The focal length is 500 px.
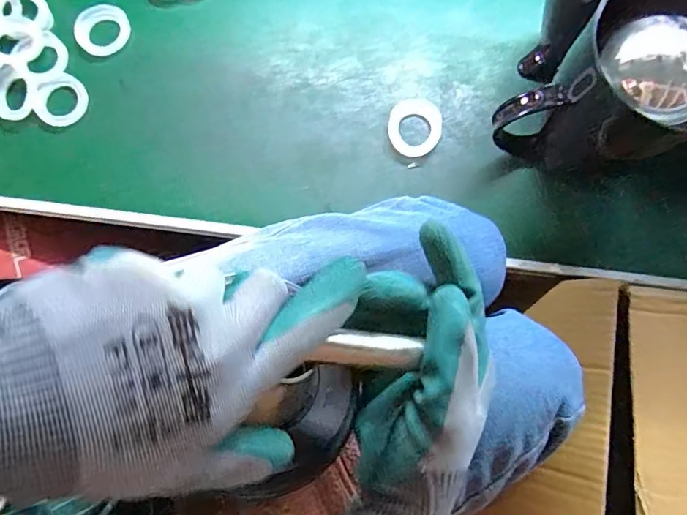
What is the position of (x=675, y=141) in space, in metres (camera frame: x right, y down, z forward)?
(0.305, -0.107, 0.457)

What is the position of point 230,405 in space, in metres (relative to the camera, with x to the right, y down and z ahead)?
(-0.044, 0.058, 0.195)

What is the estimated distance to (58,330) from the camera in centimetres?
16.3

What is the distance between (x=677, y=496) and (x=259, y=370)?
1.347ft

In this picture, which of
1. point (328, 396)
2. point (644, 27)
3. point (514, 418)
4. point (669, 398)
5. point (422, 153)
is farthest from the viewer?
point (422, 153)

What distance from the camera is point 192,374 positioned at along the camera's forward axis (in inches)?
6.97

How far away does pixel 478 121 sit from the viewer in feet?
1.762

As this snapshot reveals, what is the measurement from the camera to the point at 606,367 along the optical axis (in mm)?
435

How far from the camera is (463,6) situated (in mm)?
572

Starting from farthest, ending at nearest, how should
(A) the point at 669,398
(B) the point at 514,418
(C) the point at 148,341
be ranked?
(A) the point at 669,398, (B) the point at 514,418, (C) the point at 148,341

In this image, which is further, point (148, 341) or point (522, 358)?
point (522, 358)

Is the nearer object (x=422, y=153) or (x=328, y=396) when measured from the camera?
(x=328, y=396)

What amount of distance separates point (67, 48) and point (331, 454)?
536 millimetres

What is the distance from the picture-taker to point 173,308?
17.7 cm

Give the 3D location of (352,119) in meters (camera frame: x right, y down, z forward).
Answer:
(0.010, -0.149, 0.538)

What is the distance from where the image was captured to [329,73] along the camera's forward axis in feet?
1.803

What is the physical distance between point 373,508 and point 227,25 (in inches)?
20.55

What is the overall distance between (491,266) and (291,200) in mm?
233

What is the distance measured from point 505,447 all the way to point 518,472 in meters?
0.033

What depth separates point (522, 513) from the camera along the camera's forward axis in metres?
0.456

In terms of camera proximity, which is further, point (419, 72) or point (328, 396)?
point (419, 72)

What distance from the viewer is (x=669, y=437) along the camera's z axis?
43.0 cm

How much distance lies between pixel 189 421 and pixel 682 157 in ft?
1.611
